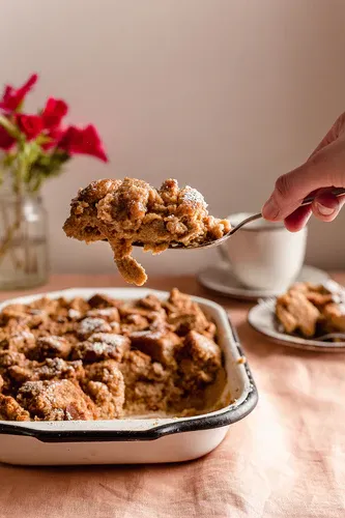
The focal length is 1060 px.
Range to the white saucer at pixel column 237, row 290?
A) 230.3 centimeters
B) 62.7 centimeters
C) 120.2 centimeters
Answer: C
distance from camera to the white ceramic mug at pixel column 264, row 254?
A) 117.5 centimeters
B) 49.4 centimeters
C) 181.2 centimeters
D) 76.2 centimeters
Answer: A
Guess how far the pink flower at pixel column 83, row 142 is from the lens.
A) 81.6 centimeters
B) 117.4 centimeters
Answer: B
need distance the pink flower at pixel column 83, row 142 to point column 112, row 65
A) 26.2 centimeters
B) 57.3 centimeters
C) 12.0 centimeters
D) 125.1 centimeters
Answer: C
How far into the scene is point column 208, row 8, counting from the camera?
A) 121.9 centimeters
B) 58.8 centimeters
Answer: A
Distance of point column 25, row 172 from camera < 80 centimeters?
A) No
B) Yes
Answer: A
